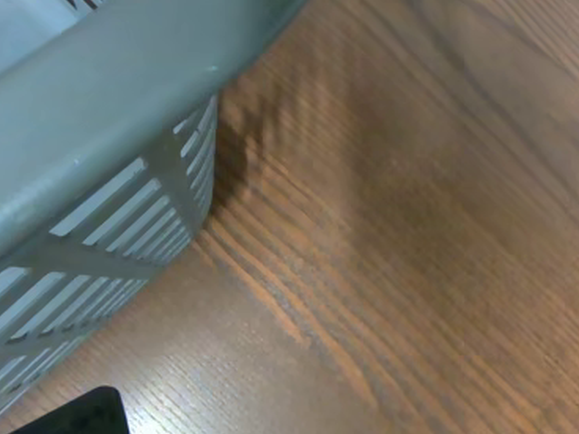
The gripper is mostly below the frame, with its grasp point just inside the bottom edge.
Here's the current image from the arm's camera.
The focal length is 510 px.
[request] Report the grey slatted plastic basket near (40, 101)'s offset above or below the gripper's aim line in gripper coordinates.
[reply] up 5.6 centimetres
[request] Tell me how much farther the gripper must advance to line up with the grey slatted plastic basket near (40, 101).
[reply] 1.1 centimetres
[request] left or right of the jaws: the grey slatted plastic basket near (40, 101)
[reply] left
